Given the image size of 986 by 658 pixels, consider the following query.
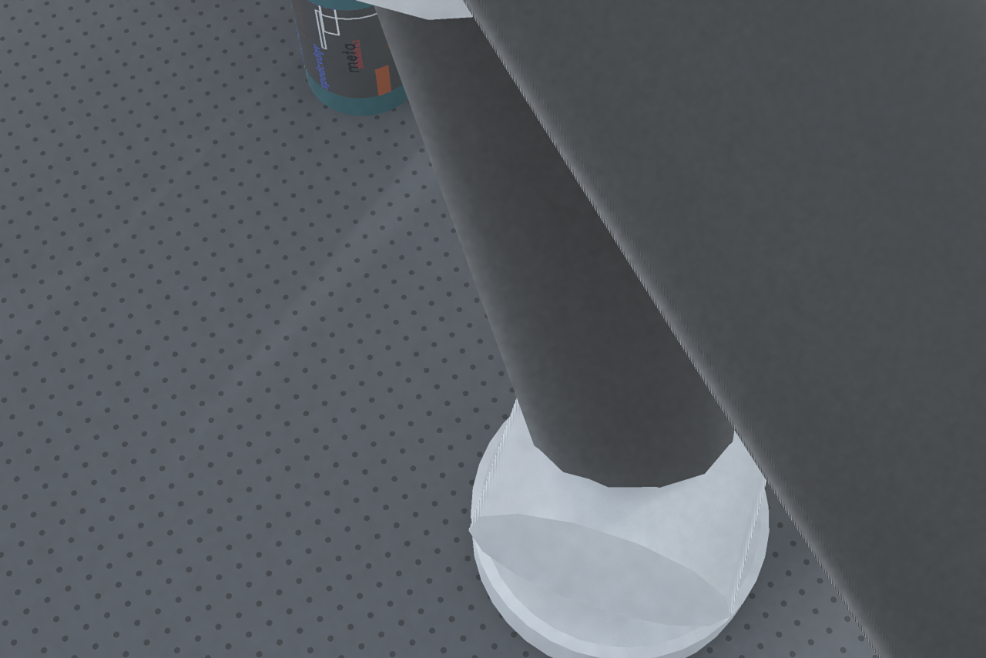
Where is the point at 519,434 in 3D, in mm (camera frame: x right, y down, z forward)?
(9, 35, 446)

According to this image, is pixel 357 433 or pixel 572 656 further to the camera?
pixel 357 433

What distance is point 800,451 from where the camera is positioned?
15.7cm

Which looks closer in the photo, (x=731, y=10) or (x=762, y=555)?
(x=731, y=10)

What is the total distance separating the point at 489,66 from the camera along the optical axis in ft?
0.80

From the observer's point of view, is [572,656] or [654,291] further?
[572,656]

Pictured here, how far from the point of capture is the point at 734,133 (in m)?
0.15

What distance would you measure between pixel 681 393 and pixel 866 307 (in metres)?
0.23

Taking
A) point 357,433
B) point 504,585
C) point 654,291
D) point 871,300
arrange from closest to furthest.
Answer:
point 871,300
point 654,291
point 504,585
point 357,433

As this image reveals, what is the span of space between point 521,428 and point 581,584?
0.211 feet

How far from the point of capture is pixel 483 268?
326 millimetres

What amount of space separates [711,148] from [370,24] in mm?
468

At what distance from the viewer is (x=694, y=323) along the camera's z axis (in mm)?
164

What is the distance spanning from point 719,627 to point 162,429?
0.25 meters

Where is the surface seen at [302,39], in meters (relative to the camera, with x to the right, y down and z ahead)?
(-0.089, -0.136, 0.627)

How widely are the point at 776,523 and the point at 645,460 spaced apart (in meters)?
0.19

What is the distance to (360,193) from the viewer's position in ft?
2.10

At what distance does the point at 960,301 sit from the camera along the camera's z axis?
0.456ft

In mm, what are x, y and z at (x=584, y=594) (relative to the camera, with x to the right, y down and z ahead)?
(33, 95, 479)

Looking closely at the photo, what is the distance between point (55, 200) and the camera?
0.64m

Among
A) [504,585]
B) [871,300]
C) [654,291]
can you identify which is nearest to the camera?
[871,300]

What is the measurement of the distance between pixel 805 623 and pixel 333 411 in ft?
0.72

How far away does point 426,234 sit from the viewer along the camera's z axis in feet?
2.07
